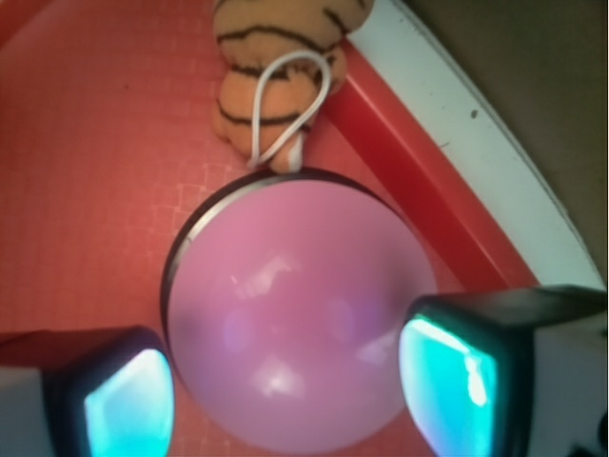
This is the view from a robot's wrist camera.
(1) i need the depth for the point at (135,29)
Measure in centimetres. A rough figure will do. Format: JSON
Solution: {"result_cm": 11}
(2) Estimate the depth separation of the point at (473,150) relative to the point at (38,295). Measure in centimetres. A rough figure will do. Format: JSON
Solution: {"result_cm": 2}
(3) Estimate how far from the lens the point at (328,258) is. Measure in centimetres. A rough figure will do. Format: JSON
Solution: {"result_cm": 8}
